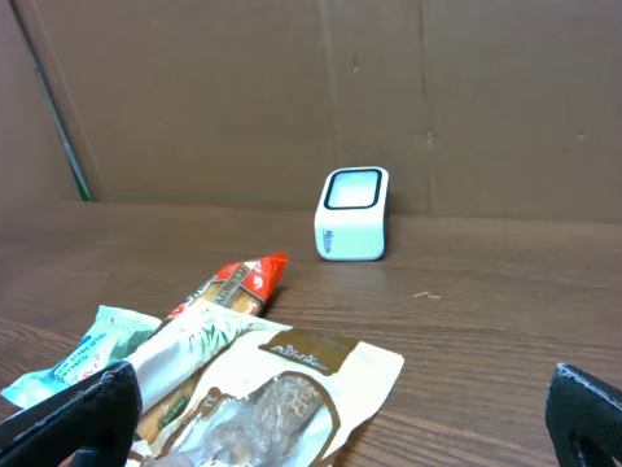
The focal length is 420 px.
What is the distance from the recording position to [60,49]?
2.970ft

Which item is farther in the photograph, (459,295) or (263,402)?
(459,295)

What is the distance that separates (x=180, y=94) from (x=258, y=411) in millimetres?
654

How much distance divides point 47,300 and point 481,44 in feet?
2.16

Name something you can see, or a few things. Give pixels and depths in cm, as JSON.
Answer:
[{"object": "pouch", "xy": [275, 397], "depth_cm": 31.3}]

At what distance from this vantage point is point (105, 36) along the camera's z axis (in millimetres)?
826

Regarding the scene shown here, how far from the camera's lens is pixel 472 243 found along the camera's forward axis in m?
0.53

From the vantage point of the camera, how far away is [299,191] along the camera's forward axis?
29.55 inches

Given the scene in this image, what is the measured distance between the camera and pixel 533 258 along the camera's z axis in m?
0.48

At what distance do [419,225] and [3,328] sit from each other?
55.3 cm

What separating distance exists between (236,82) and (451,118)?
1.200ft

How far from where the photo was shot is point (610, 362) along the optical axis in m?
0.32

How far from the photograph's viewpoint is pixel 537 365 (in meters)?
0.33

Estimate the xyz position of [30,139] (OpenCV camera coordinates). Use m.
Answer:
(-0.649, -0.218, 1.016)

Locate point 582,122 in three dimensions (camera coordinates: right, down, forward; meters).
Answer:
(0.334, -0.136, 0.490)

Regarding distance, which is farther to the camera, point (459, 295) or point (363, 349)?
point (459, 295)

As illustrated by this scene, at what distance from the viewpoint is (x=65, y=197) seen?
109.8 centimetres

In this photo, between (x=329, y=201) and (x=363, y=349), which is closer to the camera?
(x=363, y=349)
